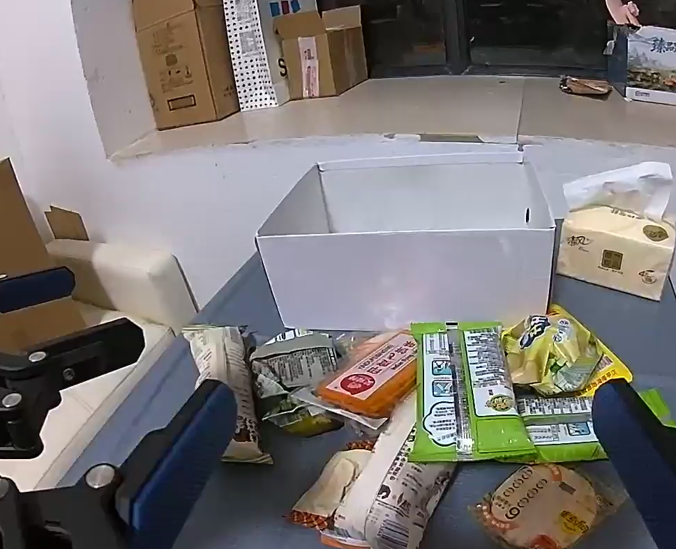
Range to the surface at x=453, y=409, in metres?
Approx. 0.266 m

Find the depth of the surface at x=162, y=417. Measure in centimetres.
Approx. 40.0 cm

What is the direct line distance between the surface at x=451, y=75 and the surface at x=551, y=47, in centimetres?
Approx. 27.3 cm

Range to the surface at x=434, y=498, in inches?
Approx. 10.4 in

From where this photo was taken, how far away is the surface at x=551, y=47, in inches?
Approx. 33.8 in

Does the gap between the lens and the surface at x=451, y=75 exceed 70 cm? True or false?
True

